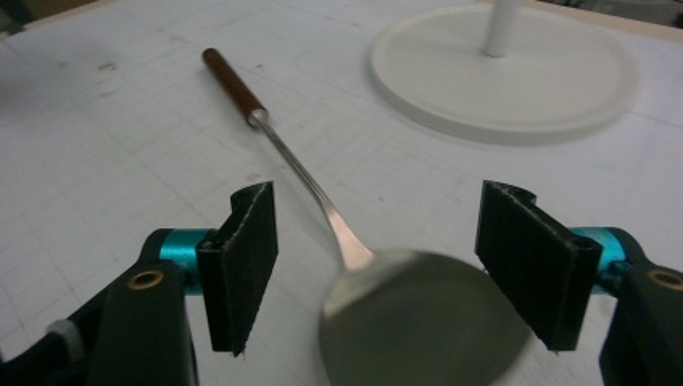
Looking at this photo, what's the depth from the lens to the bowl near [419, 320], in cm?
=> approximately 15 centimetres
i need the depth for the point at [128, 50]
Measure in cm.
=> approximately 36 centimetres
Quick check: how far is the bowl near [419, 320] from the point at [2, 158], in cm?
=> approximately 31 centimetres
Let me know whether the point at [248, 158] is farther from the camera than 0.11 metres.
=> yes
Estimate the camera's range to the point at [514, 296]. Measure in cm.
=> approximately 9 centimetres
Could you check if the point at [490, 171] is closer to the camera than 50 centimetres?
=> yes
